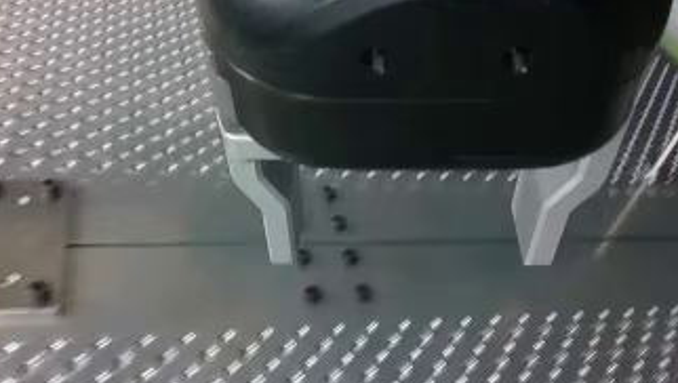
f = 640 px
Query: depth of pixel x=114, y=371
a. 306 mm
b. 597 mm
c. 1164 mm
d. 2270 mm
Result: a
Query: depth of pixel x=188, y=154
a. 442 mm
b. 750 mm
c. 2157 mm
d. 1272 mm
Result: a
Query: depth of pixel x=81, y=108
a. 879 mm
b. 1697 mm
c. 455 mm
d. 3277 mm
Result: c
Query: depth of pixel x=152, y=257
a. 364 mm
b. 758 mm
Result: a
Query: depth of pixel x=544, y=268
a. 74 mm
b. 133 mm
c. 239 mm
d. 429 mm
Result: d
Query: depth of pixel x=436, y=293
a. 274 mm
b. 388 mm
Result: b
